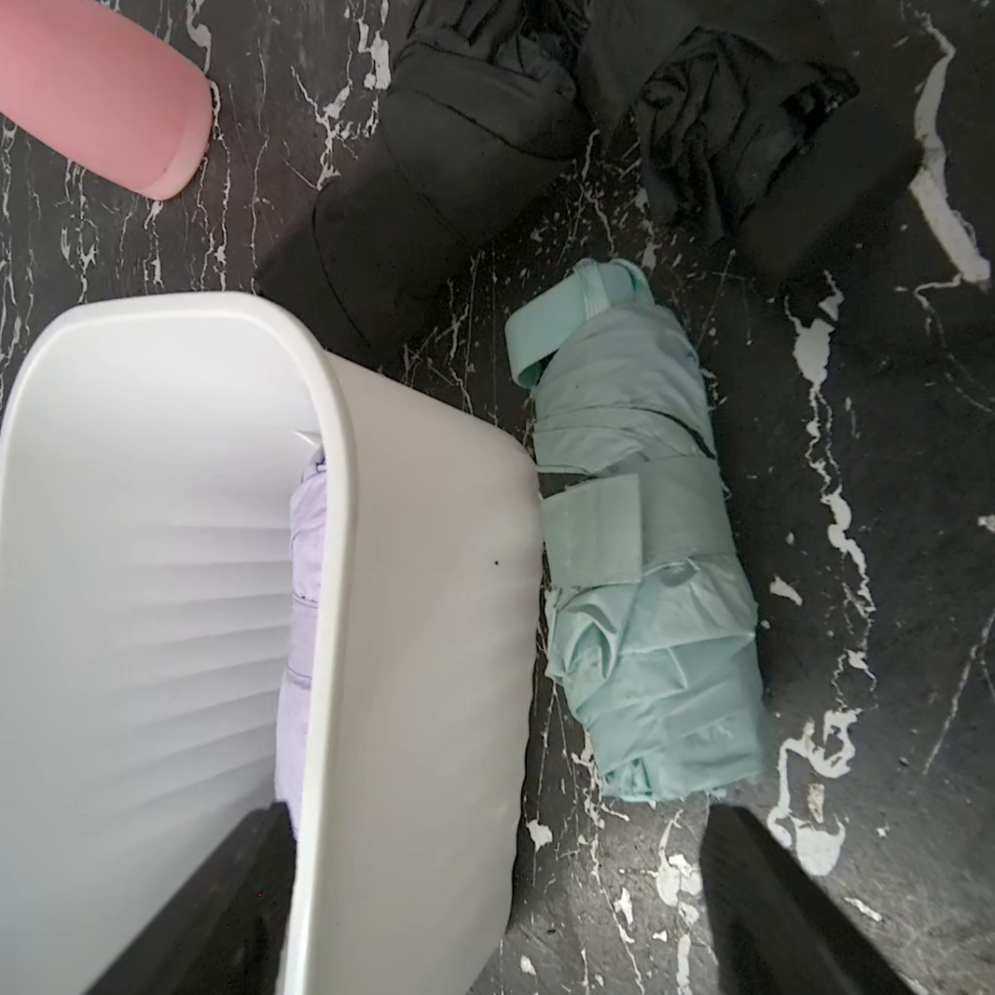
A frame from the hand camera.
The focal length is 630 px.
Query: left/right + up/down from the tool axis to the pink bottle at [75, 72]
Answer in m.
Result: 0.227 to the left; 0.121 up
Query: If the end effector travels 0.6 m straight along where it's pointed, does it stop short of the pink bottle at [75, 72]? Write 1 for yes and 0 for no.
Result: 0
